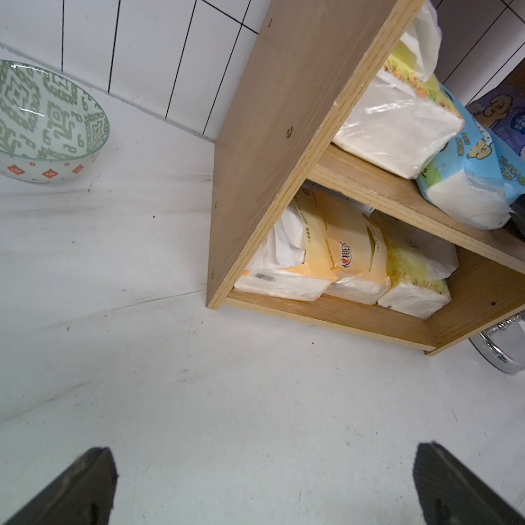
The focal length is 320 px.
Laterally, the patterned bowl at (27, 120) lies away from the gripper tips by 0.22 m to the left.
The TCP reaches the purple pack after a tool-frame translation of 0.23 m to the right, 0.08 m up and 0.27 m forward.
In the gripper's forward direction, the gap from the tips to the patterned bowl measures 0.27 m.
